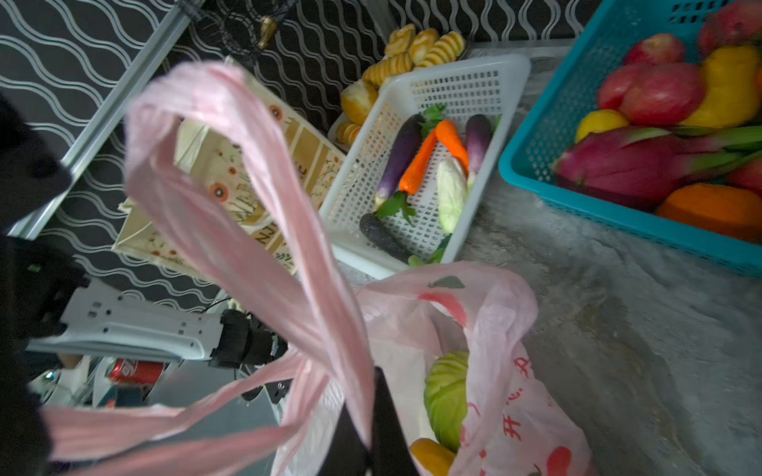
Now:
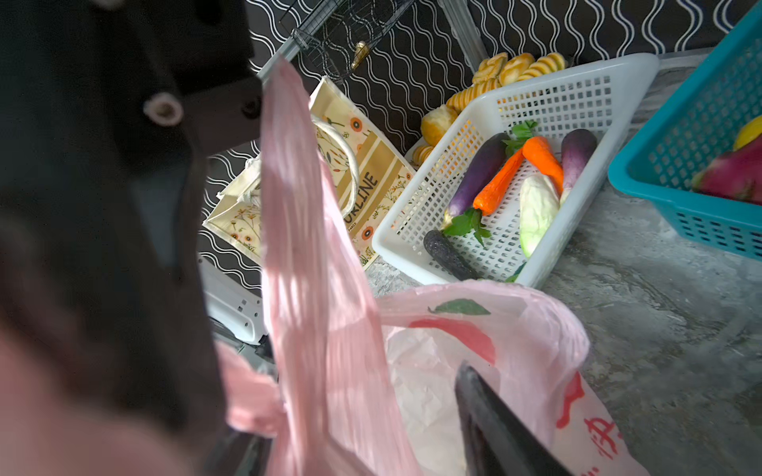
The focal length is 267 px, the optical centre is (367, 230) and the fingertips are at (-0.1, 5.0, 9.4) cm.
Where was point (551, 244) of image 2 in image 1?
[466, 222]
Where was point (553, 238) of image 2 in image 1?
[467, 217]
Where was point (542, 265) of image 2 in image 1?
[461, 240]
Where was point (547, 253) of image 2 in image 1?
[463, 229]
